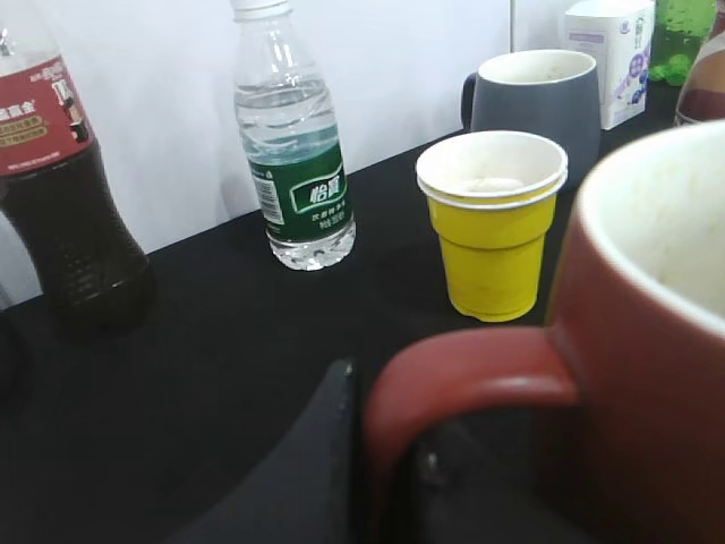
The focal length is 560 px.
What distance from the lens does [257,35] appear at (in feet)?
1.013

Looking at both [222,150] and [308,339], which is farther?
[222,150]

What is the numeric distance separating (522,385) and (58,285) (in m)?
0.311

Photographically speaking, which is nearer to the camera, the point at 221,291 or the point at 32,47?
the point at 32,47

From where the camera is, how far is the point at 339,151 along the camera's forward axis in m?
0.351

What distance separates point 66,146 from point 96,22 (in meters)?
0.113

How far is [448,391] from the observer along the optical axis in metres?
0.078

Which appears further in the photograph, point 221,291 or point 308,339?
point 221,291

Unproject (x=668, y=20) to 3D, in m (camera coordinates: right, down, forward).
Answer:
(0.294, -0.223, 0.541)

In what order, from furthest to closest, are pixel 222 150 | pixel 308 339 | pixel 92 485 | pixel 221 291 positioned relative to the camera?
pixel 222 150, pixel 221 291, pixel 308 339, pixel 92 485

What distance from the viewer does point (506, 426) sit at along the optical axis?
0.245 m

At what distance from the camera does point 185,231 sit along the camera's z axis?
0.431m

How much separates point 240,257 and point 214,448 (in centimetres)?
16.2

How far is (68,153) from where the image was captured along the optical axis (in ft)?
0.944

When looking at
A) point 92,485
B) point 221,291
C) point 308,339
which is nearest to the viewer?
point 92,485

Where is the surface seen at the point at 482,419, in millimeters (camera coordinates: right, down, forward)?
(53, 75, 250)

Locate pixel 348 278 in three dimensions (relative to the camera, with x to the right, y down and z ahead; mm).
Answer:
(-9, 16, 355)

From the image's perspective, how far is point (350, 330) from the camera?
0.313 m

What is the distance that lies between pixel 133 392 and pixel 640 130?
0.445m

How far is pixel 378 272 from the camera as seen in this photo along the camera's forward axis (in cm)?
35.6

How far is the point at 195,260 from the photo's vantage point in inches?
15.83

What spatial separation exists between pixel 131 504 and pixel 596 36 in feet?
1.568

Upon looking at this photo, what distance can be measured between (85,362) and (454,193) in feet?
0.755
